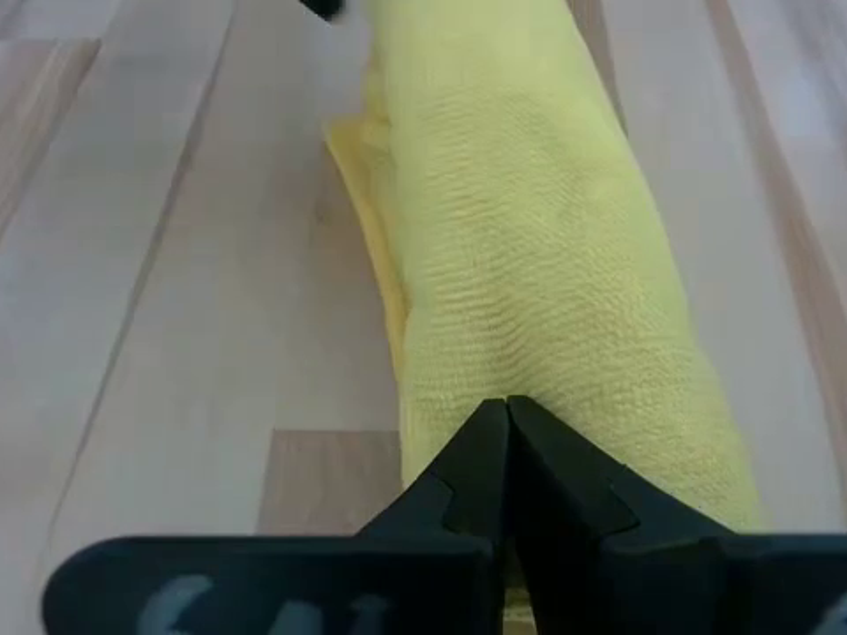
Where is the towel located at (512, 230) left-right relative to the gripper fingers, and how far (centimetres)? Right by 0.2 cm
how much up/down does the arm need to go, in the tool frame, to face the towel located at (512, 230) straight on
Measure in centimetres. Up by 3.5 cm
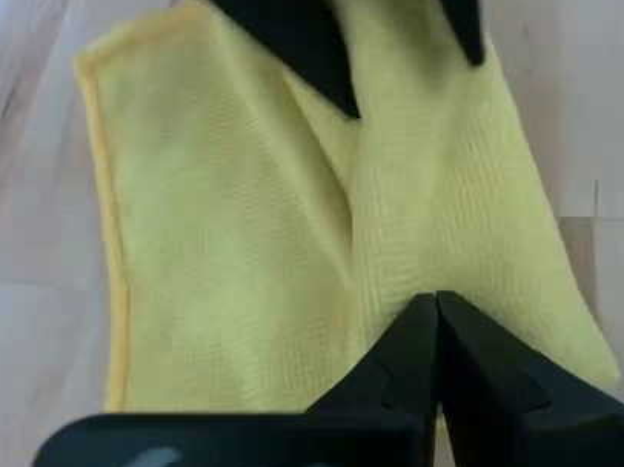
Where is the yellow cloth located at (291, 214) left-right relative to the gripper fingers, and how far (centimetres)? Left by 3.6 cm
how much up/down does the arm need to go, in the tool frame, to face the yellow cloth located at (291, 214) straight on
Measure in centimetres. Up by 1.2 cm
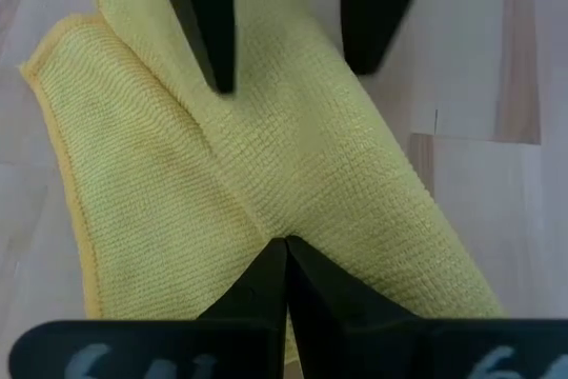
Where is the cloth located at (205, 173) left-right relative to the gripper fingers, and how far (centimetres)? Left by 2.7 cm
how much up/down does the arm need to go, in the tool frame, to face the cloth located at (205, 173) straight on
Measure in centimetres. Up by 2.1 cm
